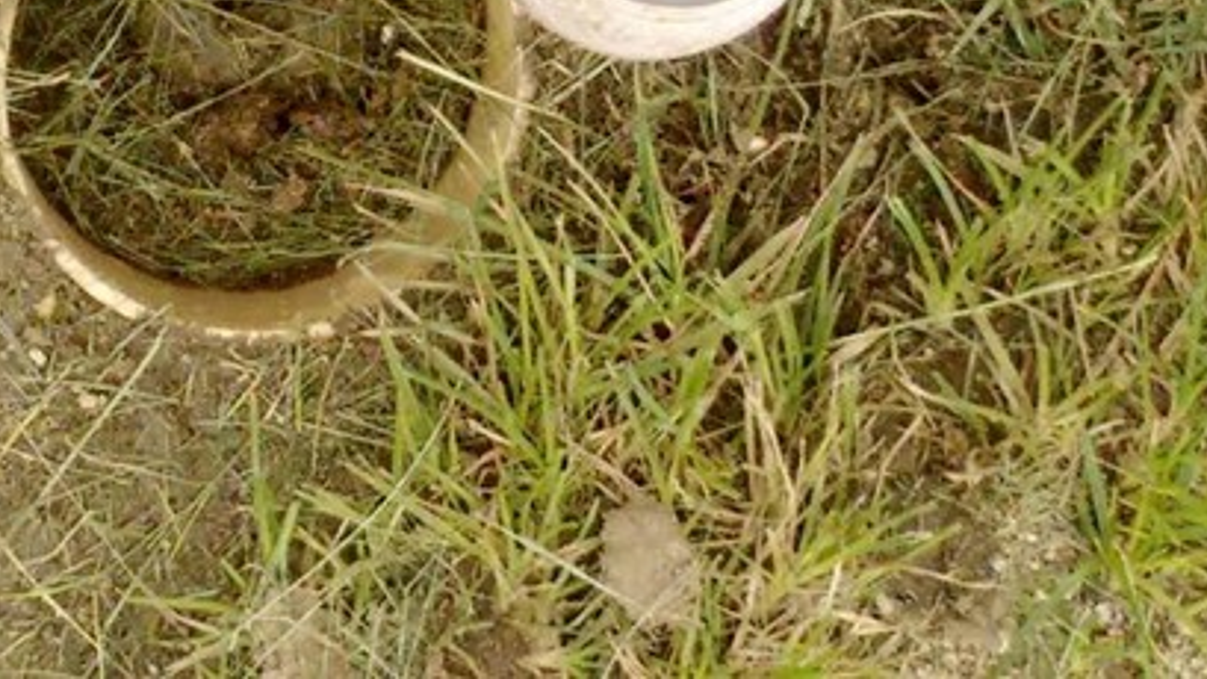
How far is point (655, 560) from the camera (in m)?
0.73
